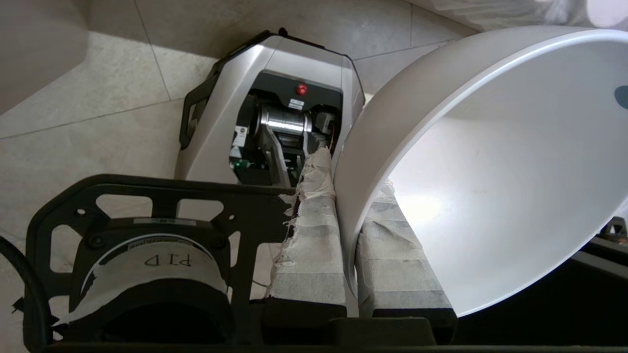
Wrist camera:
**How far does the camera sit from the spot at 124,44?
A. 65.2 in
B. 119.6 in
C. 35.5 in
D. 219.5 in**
C.

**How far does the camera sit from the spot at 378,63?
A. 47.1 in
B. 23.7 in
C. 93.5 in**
A.

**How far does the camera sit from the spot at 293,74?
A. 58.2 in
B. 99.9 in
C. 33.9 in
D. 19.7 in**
C.

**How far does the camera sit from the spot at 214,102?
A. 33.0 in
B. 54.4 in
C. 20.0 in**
A.

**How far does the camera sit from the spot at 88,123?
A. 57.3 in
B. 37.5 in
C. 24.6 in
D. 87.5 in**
B.

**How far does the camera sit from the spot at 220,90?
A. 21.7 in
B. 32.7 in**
B.

